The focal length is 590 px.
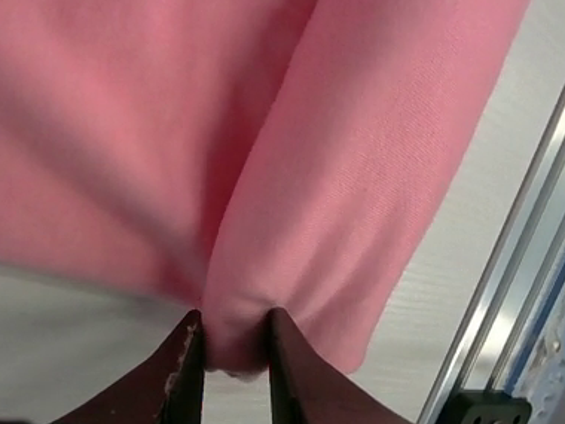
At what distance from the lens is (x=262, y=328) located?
149 millimetres

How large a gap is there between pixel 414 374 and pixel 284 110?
147 mm

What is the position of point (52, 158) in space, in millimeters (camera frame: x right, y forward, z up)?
(-49, 122, 11)

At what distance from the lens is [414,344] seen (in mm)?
240

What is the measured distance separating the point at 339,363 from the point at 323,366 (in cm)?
7.0

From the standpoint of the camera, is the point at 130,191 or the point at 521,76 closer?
the point at 130,191

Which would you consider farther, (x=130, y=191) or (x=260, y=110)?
(x=260, y=110)

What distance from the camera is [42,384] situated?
14.0 cm

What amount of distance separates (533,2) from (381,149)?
0.108m

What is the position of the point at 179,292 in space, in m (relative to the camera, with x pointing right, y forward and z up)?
(-0.028, 0.157, -0.022)

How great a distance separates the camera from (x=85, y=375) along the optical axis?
0.148 meters

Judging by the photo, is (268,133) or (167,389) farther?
(268,133)

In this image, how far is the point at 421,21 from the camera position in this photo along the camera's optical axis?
0.148m

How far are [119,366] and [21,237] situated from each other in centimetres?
4.8

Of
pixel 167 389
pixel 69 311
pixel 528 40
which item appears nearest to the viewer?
pixel 167 389

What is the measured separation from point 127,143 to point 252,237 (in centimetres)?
3.7

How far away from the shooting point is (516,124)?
0.773 ft

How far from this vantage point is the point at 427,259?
22.7cm

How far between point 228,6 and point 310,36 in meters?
0.022

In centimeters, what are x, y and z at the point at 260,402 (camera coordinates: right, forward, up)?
(-0.7, 19.3, -6.4)

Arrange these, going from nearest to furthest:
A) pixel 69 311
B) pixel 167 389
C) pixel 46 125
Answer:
1. pixel 167 389
2. pixel 46 125
3. pixel 69 311

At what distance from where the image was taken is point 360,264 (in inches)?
6.38

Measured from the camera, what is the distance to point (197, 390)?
136 millimetres
